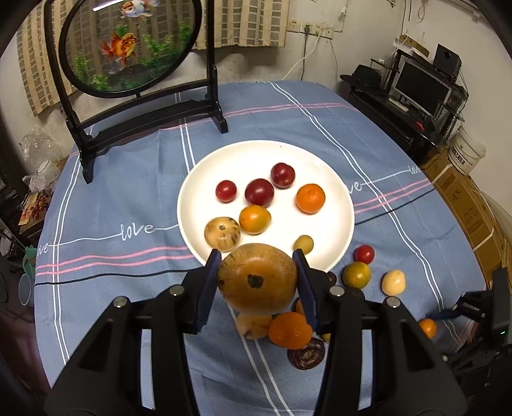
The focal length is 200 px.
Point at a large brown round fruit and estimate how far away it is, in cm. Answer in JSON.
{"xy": [256, 275], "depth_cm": 9.7}
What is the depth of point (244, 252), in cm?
10.3
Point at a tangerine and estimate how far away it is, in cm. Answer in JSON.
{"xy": [310, 198], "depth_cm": 27.1}
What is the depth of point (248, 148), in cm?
34.2
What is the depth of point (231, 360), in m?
0.171
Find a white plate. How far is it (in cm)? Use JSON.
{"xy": [242, 162], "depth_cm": 33.8}
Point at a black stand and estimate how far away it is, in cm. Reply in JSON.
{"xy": [157, 117], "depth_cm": 38.2}
